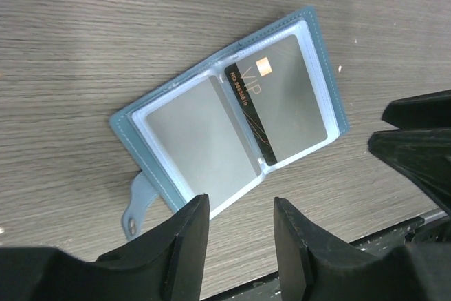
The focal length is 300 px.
* **the grey credit card z-depth:** 20.9 centimetres
* **object width the card holder:** 10.0 centimetres
* **true width of the grey credit card:** 5.6 centimetres
* **camera depth of the card holder:** 21.5 centimetres
* **real length of the card holder:** 16.8 centimetres
